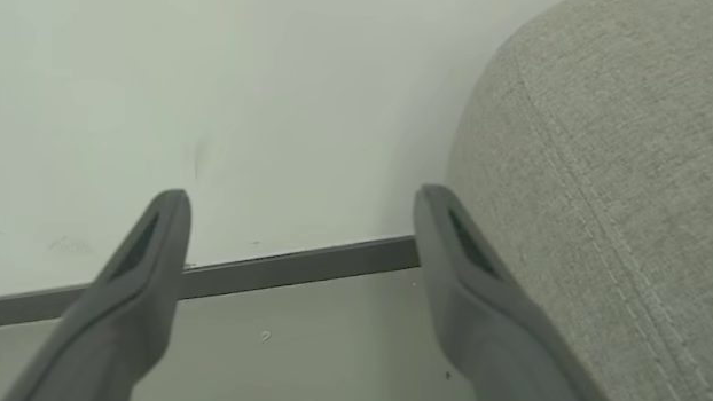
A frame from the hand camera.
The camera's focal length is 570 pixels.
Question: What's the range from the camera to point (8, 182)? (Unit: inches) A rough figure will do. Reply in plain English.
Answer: Looking through the camera, point (8, 182) is about 19 inches away.

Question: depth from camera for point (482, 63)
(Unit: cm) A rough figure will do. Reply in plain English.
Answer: Looking through the camera, point (482, 63) is about 43 centimeters away.

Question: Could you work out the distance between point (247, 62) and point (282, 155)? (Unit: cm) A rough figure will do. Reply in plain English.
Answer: The segment joining point (247, 62) and point (282, 155) has a length of 9 centimeters.

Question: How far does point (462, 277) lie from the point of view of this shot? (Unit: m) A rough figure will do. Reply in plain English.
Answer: Looking through the camera, point (462, 277) is about 0.09 meters away.

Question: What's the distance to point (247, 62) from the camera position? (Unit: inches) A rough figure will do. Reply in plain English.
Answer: From the viewpoint of this photo, point (247, 62) is 16 inches away.

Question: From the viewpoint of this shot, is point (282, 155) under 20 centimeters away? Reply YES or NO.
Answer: NO

